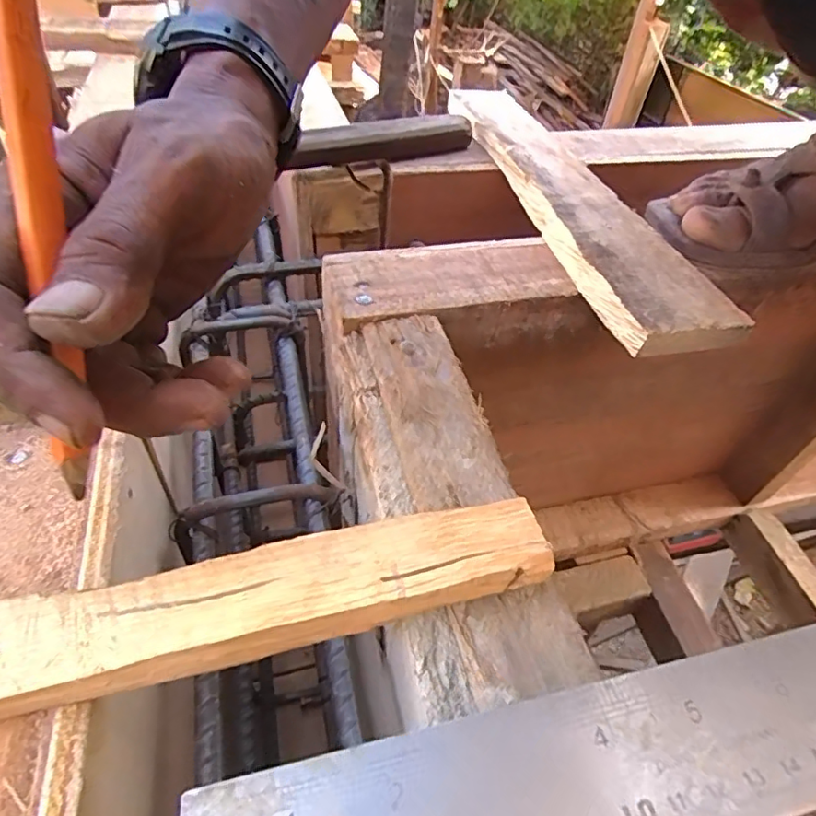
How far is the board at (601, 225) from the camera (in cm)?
39.7
